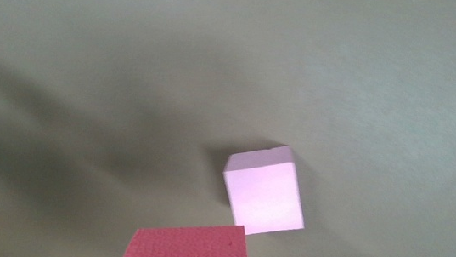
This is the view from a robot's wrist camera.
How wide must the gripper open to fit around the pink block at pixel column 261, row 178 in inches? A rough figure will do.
Something like 2 inches.
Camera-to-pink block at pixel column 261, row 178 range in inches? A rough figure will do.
I'd estimate 11 inches.
